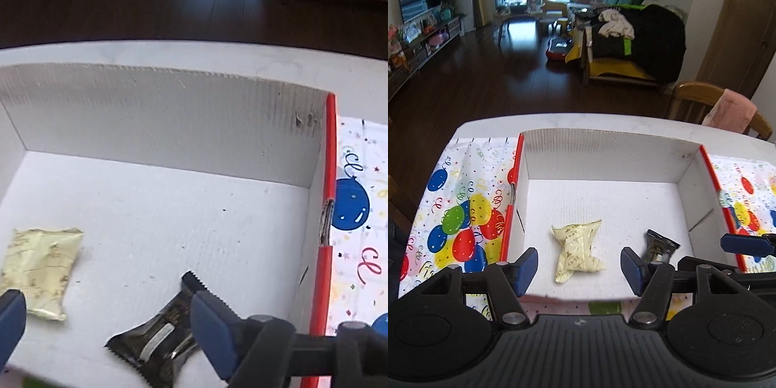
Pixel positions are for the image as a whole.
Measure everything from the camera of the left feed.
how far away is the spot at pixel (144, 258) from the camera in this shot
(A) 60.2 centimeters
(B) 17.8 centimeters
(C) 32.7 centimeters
C
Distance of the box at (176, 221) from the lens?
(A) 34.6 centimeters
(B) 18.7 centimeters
A
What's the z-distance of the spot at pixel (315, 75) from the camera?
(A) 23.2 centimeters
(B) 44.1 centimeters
B
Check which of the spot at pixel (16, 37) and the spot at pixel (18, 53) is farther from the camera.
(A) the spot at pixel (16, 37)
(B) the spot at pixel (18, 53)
A
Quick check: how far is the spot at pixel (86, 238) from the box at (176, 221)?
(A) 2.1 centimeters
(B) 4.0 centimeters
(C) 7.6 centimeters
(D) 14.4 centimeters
C
